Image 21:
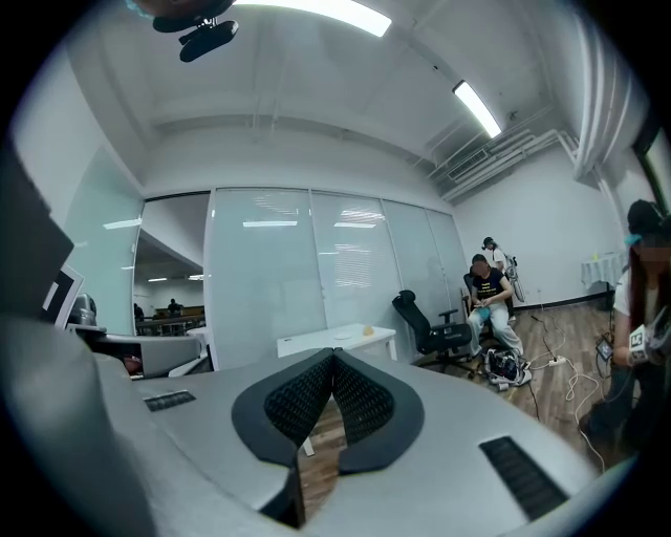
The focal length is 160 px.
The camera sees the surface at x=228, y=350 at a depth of 112 cm.
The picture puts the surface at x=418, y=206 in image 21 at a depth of 255 cm.
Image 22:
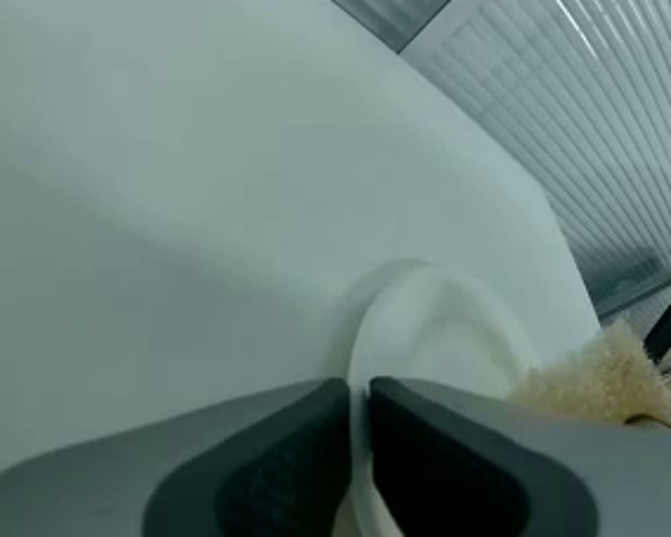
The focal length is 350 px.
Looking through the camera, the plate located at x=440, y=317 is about 16 cm away.
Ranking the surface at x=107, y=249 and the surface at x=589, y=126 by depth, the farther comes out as the surface at x=589, y=126.
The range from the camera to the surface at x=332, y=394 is 11 cm.
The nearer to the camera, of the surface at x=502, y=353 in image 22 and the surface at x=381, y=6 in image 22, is the surface at x=502, y=353 in image 22.
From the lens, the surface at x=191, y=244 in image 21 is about 201 cm away.
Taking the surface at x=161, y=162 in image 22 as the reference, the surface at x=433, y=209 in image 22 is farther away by 11 cm.
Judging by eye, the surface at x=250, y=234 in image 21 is 141 cm from the camera.
